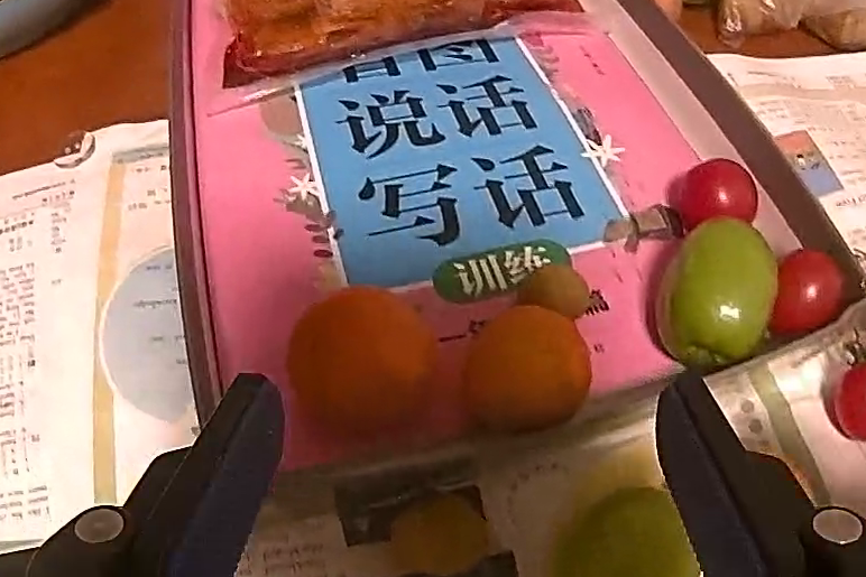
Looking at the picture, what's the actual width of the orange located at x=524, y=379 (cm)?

~3.8 centimetres

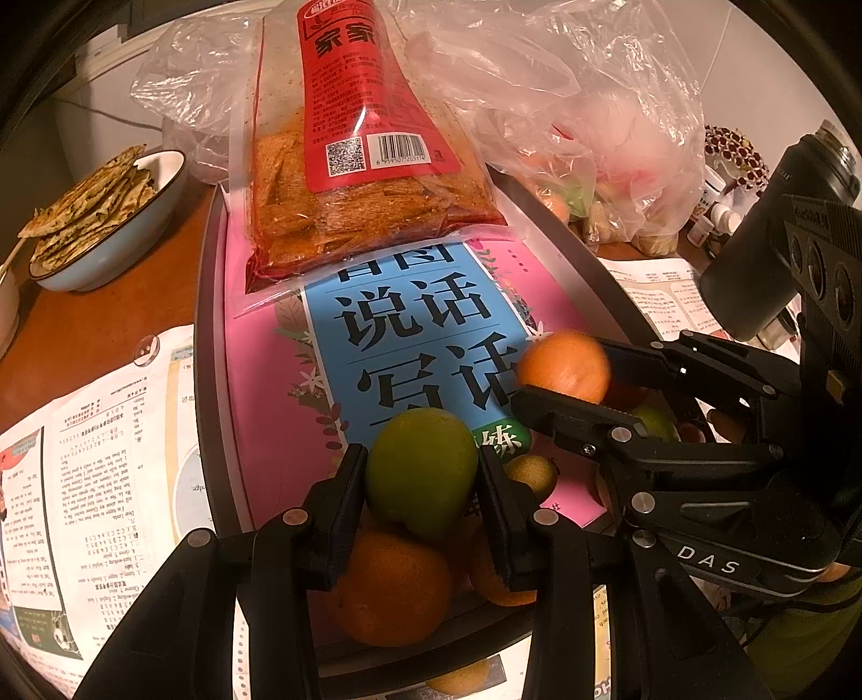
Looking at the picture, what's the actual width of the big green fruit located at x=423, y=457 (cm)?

~3.5 centimetres

